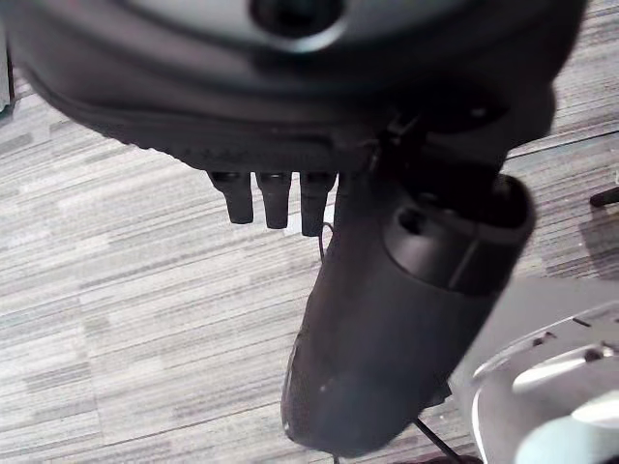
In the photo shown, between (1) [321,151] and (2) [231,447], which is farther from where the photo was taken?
(2) [231,447]

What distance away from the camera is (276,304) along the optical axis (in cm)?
61.3

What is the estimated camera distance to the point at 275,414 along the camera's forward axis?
578mm

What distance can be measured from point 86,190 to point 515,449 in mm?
871

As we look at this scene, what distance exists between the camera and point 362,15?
36 millimetres

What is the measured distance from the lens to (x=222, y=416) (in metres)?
0.587

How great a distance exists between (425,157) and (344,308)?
0.118 ft

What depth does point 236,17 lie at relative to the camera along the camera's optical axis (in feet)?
0.115

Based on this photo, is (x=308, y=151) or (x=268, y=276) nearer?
(x=308, y=151)

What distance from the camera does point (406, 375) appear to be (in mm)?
63

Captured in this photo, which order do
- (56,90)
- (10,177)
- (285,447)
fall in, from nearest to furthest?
1. (56,90)
2. (285,447)
3. (10,177)

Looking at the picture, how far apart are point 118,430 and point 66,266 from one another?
0.382 meters

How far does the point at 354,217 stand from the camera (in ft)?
0.201

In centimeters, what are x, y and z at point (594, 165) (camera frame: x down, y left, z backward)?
(-15.6, -58.1, -58.6)

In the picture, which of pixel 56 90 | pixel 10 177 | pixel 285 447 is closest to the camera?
pixel 56 90

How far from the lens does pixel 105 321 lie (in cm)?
64.0

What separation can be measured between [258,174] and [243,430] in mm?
624

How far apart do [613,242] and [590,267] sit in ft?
0.231

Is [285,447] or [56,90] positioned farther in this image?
[285,447]

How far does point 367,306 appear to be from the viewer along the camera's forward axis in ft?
0.197

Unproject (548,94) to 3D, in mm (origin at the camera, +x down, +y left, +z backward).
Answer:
(-25, -41, -49)

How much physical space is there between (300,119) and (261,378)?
62.9 cm

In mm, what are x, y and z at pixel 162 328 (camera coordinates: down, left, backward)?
(187, 319, -627)
